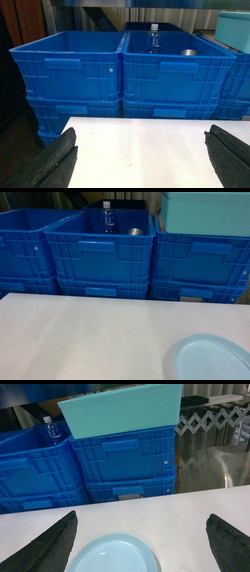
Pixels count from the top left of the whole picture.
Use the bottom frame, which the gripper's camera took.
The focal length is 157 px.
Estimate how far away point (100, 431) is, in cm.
43.8
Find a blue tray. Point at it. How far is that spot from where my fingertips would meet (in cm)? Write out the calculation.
Where the fingertips would meet: at (141, 517), depth: about 10.1 cm
Blue tray: at (113, 554), depth: about 35.6 cm
Forward = object depth - fingertip depth = 35.6 - 10.1 = 25.5 cm
Right of the fingertips: about -4.0 cm
Down from the fingertips: about 14.3 cm
Total distance = sqrt(forward^2 + right^2 + down^2) = sqrt(25.5^2 + (-4.0)^2 + 14.3^2) = 29.5 cm
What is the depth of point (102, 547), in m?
0.376
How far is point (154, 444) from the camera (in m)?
0.458
